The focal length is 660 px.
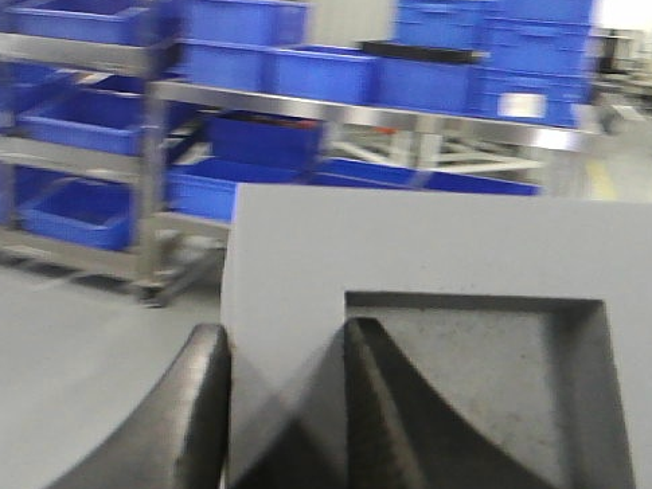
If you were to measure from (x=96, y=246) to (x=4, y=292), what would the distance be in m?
0.390

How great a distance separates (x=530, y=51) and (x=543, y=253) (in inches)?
83.62

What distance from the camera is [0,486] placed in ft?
5.378

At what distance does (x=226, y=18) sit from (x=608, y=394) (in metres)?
2.292

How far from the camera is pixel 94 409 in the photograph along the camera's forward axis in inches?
77.49

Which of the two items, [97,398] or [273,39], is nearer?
[97,398]

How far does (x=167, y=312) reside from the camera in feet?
8.464

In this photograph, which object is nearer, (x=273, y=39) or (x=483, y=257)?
(x=483, y=257)

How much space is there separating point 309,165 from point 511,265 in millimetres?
2603

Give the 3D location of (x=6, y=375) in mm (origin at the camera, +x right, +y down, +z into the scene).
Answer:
(-1000, 410, 2069)

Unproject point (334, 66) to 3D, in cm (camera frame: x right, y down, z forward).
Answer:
(2.8, -57.9, 213.2)

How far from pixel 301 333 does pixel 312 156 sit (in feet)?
8.634

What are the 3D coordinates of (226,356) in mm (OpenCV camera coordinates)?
(-17, 19, 115)

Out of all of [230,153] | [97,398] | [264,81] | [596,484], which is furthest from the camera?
[230,153]

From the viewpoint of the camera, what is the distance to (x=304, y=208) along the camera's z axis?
0.130 metres

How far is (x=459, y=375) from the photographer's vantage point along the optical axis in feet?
0.449

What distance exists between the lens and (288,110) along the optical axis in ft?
7.098

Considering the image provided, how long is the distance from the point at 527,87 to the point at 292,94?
758mm

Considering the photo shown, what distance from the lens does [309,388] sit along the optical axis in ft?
0.379

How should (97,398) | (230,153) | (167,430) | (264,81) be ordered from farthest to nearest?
(230,153), (264,81), (97,398), (167,430)

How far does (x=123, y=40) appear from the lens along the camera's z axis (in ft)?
7.538

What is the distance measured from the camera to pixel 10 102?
256.8 centimetres

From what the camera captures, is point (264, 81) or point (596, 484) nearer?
point (596, 484)
